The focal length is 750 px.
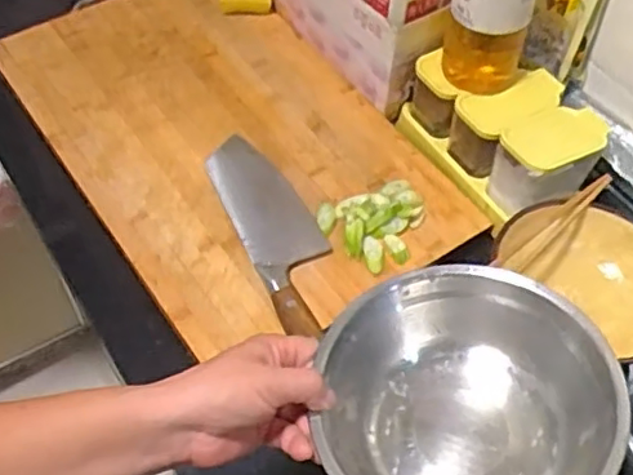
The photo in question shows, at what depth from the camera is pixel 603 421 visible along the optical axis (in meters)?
0.429

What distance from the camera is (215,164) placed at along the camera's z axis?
81.5cm

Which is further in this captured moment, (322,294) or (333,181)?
(333,181)

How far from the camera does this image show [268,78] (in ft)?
2.942

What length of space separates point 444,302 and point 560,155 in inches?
11.19

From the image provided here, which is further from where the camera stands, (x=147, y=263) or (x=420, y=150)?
(x=420, y=150)

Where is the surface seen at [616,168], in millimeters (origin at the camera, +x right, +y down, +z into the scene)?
(326, -75, 814)

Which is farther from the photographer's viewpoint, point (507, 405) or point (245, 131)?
point (245, 131)

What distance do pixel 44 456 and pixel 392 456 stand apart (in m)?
0.223

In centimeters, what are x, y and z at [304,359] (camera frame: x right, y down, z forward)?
(-0.8, 7.9, 48.3)

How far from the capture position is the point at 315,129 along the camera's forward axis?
84.3 centimetres

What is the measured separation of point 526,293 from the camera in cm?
50.0

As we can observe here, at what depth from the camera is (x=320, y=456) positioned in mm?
450

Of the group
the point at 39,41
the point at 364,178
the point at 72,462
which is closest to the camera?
the point at 72,462

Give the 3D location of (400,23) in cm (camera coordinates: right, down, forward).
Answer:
(8.7, -22.3, 78.4)

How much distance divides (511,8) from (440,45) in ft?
0.401

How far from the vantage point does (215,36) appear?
0.945 m

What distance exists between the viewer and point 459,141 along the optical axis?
820 millimetres

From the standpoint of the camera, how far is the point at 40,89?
35.10 inches

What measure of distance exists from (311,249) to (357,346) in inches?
9.73

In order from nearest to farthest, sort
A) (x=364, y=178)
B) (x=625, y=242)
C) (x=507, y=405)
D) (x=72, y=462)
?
1. (x=72, y=462)
2. (x=507, y=405)
3. (x=625, y=242)
4. (x=364, y=178)

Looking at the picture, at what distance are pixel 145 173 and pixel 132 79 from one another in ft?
0.494

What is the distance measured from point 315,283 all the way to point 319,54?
30.6 cm
